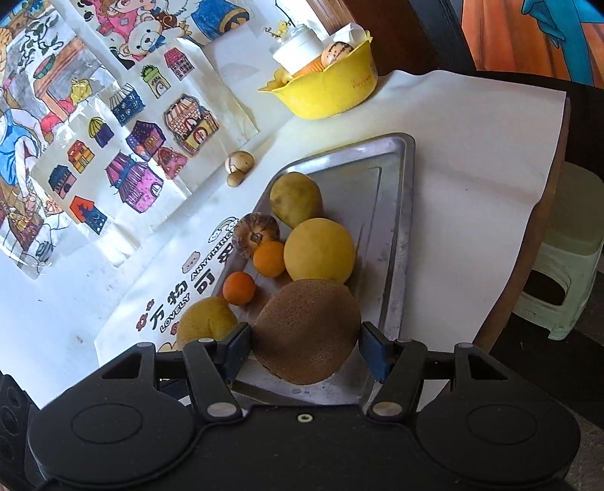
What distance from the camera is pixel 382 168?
28.3cm

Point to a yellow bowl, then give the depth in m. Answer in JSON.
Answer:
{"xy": [332, 94], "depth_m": 0.373}

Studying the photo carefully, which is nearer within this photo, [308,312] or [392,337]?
[308,312]

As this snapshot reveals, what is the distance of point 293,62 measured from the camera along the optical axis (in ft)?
1.210

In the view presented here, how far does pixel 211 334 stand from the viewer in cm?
21.7

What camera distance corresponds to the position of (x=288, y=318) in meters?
0.127

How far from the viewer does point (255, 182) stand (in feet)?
1.409

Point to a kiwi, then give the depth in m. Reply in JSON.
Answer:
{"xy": [307, 330], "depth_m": 0.124}

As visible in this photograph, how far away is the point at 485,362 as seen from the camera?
0.228ft

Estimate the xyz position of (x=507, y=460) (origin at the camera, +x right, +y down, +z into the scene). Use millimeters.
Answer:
(39, 38, 33)

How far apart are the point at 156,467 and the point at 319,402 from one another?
15.6 cm

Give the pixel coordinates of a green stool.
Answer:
(566, 264)

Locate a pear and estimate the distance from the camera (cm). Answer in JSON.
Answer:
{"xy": [296, 198], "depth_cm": 26.0}

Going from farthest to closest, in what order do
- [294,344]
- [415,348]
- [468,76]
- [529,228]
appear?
[468,76], [529,228], [294,344], [415,348]

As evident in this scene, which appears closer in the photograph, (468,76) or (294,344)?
(294,344)

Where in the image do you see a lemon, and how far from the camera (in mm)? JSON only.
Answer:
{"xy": [319, 250], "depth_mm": 197}

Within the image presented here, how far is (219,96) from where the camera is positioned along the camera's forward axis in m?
0.430

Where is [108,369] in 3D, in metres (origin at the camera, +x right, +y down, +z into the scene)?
(-0.057, 0.031, 0.063)

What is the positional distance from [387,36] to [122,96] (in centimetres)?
50.8

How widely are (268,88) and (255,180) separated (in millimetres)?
178

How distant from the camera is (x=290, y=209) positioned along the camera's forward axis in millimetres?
262

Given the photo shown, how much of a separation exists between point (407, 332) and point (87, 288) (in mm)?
538

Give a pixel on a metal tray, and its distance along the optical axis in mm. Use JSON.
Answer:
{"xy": [396, 241], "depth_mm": 203}
